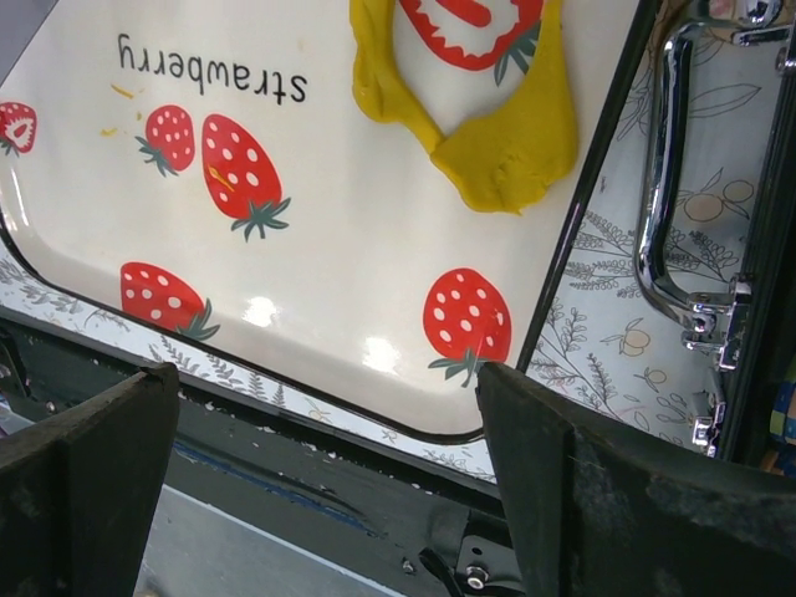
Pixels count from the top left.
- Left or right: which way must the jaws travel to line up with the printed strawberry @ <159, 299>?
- left
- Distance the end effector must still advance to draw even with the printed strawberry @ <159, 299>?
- 144 mm
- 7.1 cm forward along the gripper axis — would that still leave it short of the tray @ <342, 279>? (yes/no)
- yes
